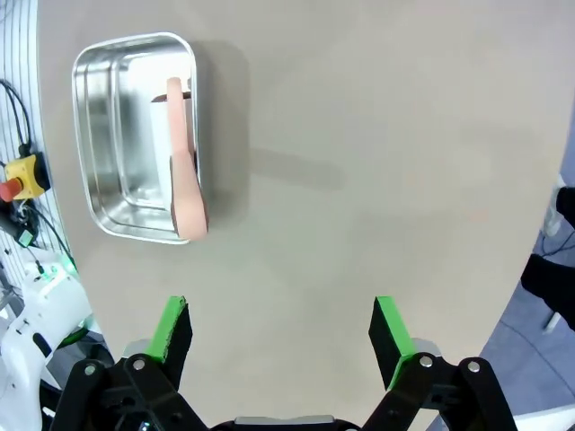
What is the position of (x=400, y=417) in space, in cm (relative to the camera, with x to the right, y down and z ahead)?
(2.9, 5.2, 7.1)

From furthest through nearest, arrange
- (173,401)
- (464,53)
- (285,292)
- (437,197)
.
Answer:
1. (285,292)
2. (437,197)
3. (464,53)
4. (173,401)

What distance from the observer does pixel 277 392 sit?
468 millimetres

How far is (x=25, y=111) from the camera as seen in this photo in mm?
458

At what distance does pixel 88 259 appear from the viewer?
39.5 centimetres

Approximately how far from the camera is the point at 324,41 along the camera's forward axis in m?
0.25

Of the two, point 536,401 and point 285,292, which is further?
point 536,401

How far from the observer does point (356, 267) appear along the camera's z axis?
34.1cm

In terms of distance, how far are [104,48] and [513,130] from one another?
382 mm

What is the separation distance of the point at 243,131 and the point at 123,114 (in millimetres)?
130

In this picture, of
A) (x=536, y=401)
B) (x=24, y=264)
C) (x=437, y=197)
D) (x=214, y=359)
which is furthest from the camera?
(x=536, y=401)

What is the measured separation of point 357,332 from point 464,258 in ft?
0.52

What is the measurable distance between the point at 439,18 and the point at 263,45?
0.16 meters

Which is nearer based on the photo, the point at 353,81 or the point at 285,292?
the point at 353,81

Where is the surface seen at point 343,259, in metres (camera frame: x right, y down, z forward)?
(0.059, 0.042, 0.339)

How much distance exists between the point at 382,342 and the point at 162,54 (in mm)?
294

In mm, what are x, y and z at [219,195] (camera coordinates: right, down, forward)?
(-69, -25, 324)

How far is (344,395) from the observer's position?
0.45 m

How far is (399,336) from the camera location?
10.7cm

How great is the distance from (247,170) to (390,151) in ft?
0.44

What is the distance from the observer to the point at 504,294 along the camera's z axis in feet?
1.10

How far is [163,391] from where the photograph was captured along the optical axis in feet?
0.26

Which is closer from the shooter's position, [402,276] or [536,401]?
[402,276]
